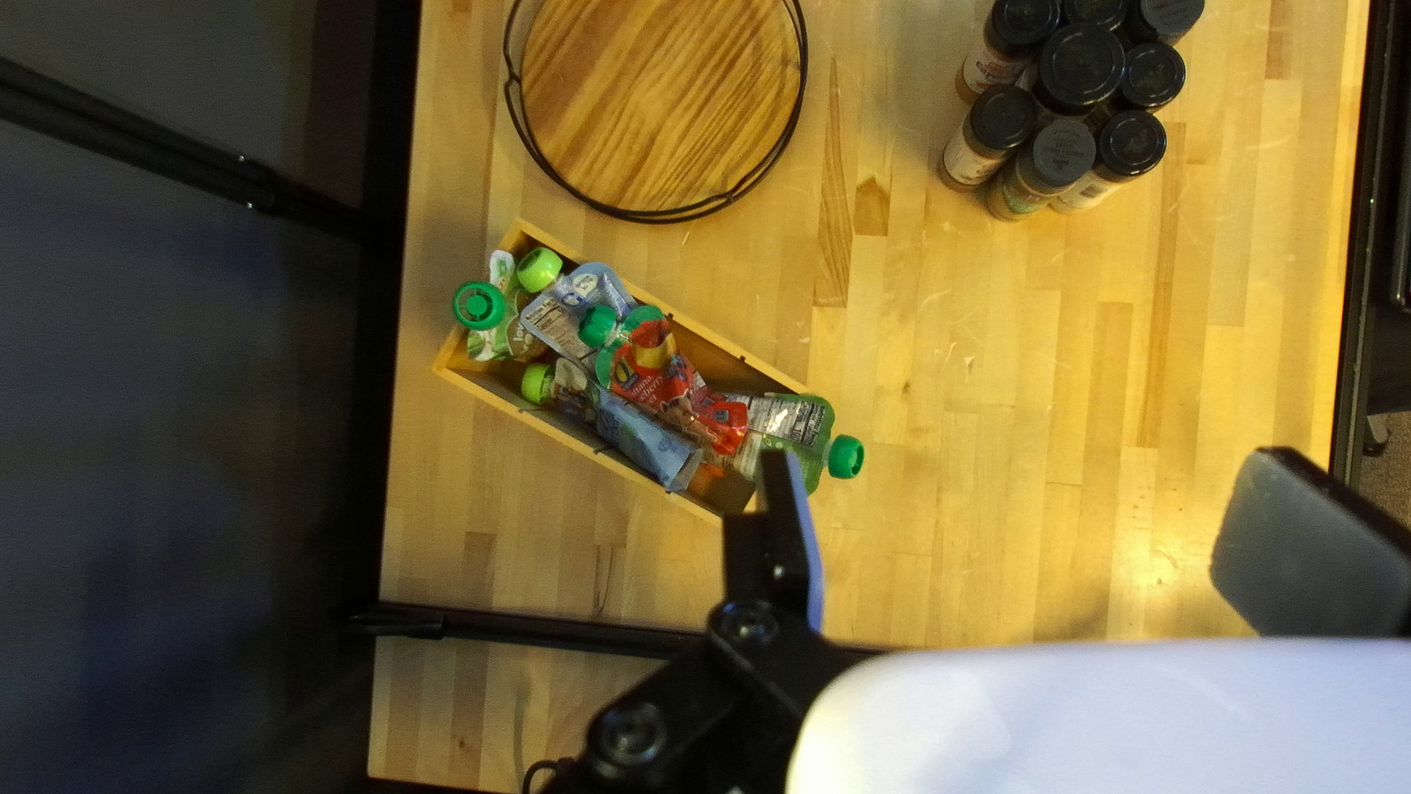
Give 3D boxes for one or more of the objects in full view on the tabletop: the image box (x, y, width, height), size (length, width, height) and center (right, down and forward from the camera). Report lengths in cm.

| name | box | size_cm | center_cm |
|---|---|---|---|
| spice jar | [987, 118, 109, 103] | [4.4, 3.9, 11.5] | [24.2, -16.2, 57.4] |
| spice jar | [940, 86, 98, 106] | [4.7, 4.0, 11.1] | [20.4, -18.7, 58.0] |

